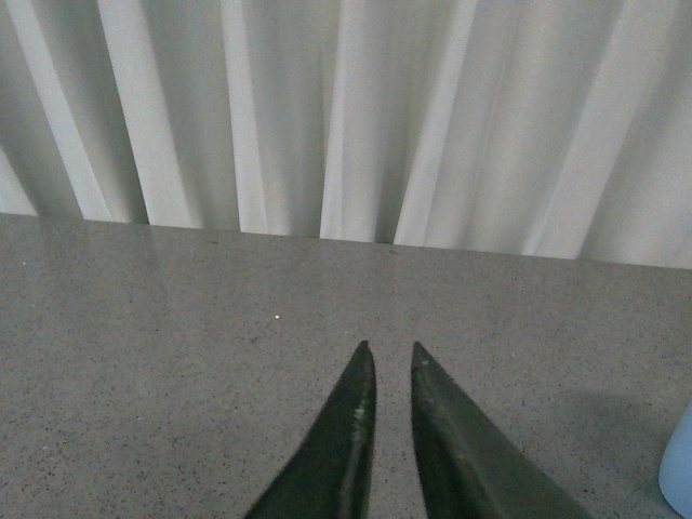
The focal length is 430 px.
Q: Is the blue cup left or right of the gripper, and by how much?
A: Seen from the wrist camera, the blue cup is offset from the fingertips by 24.5 centimetres right.
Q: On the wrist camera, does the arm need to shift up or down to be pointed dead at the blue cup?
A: The gripper, to aim squarely at the blue cup, must move in the image down.
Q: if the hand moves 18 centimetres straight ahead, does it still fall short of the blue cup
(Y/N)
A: N
